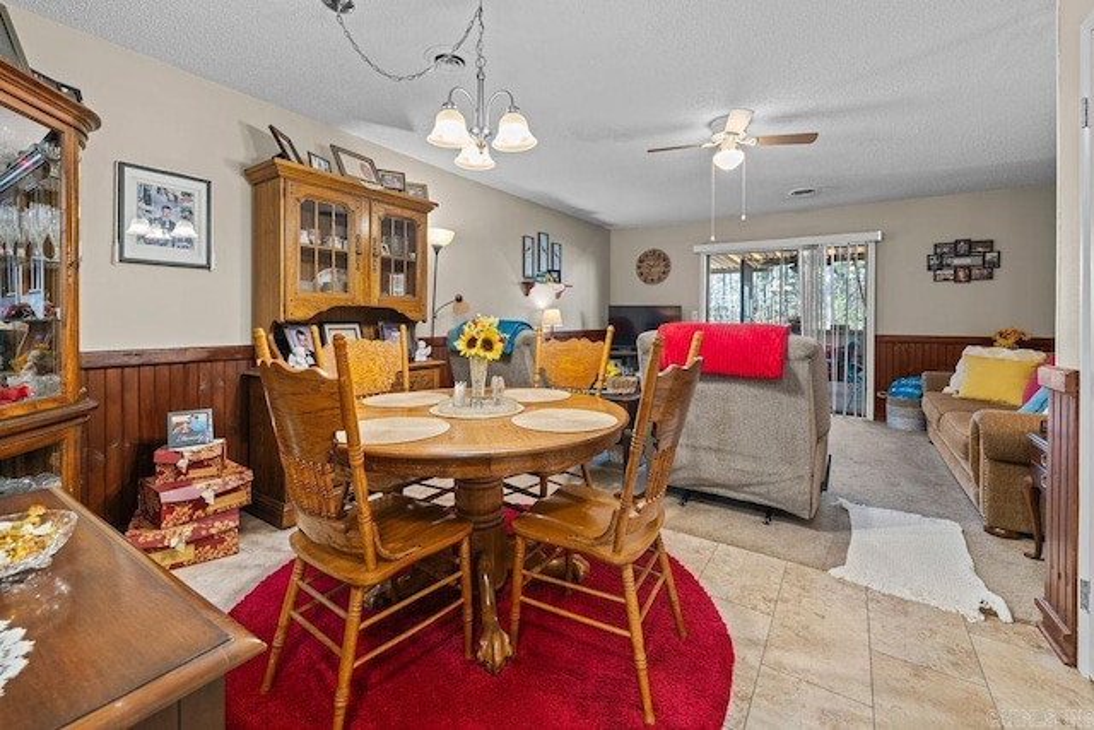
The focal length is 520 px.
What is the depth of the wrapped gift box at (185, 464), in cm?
240.2
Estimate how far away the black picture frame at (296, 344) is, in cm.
305.5
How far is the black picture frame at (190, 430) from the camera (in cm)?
255.9
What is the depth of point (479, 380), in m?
1.98
